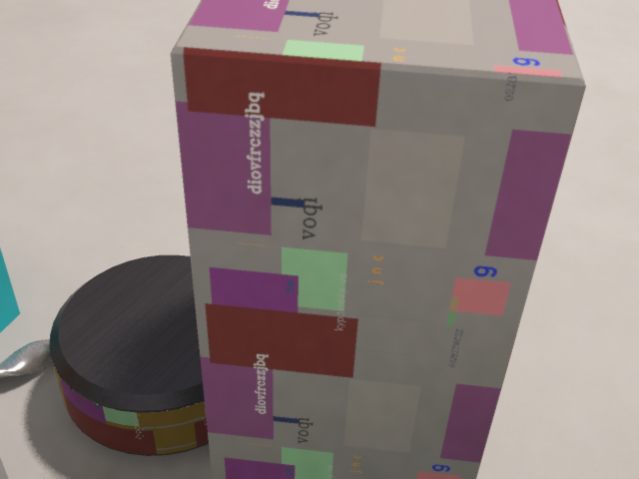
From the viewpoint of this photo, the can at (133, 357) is twenty-nine centimetres away.
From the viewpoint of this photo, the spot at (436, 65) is twelve centimetres away.
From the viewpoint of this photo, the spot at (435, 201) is thirteen centimetres away.
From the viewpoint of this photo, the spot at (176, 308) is thirty-one centimetres away.
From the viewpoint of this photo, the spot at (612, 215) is forty-three centimetres away.
